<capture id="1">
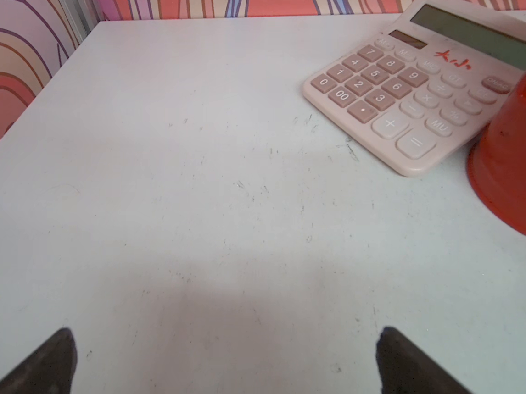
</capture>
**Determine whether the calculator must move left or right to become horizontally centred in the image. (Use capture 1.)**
left

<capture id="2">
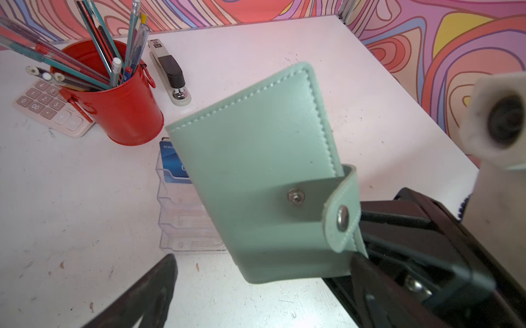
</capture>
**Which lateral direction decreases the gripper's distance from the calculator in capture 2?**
left

